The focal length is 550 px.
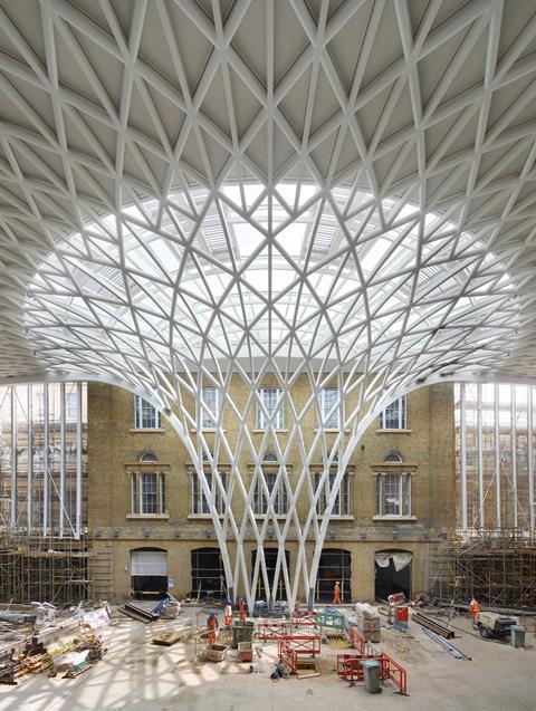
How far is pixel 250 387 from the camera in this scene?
99.1ft

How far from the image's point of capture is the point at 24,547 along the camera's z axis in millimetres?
38312

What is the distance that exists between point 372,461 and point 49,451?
24028 mm

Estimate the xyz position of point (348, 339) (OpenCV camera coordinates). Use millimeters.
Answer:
(5713, -1103, 38812)

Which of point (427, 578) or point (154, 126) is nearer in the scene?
point (154, 126)

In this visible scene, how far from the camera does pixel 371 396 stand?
3177 cm

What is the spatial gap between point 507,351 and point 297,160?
23.6 meters

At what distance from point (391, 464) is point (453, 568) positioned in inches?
313

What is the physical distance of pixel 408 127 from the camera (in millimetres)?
16297

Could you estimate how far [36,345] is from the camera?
33094mm

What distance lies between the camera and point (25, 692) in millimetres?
21188

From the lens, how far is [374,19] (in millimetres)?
12328

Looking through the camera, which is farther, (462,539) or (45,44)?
(462,539)

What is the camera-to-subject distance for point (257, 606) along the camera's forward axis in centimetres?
3331

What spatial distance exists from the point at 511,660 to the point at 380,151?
74.8ft

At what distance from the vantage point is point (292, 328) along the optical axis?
1070 inches

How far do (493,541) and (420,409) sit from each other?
10128 mm

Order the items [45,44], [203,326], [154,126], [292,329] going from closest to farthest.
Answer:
[45,44], [154,126], [292,329], [203,326]

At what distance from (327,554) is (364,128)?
1192 inches

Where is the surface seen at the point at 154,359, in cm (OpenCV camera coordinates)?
(-757, 30, 3675)

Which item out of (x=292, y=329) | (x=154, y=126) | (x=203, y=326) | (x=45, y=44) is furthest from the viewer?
(x=203, y=326)

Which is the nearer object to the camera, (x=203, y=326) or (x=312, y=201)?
(x=312, y=201)

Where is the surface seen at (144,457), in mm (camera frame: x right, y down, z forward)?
(-8946, 7367, 39875)
